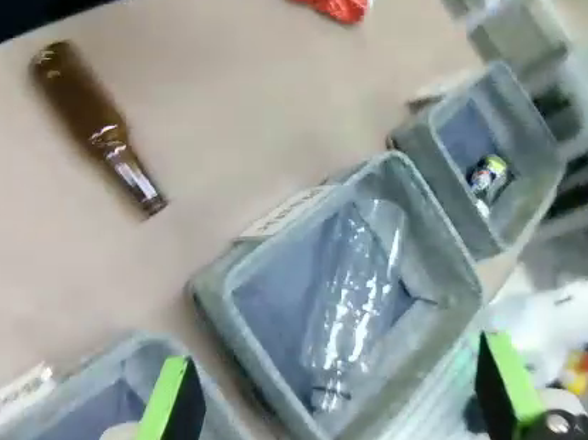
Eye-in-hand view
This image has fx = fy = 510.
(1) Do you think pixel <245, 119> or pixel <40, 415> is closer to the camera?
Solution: Pixel <40, 415>.
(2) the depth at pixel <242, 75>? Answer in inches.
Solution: 23.9in.
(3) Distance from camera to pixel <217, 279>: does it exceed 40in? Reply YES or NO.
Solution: NO.
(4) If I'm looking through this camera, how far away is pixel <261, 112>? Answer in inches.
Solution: 23.8in.
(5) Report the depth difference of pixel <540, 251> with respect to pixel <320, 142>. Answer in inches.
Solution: 67.9in.
